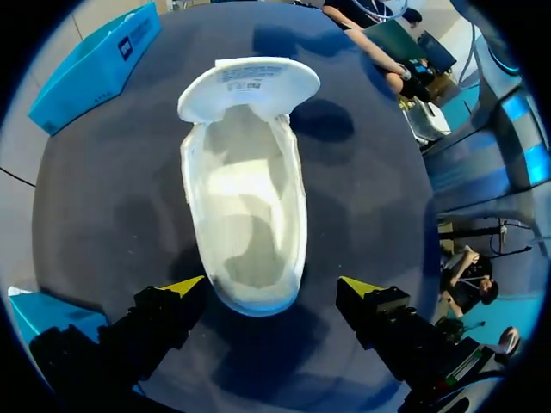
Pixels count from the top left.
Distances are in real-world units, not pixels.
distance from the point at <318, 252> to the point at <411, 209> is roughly 20.9 cm
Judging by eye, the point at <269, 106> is 11.9 cm from the camera.
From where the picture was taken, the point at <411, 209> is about 26.4 cm away.
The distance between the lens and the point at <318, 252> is 22.3 cm.
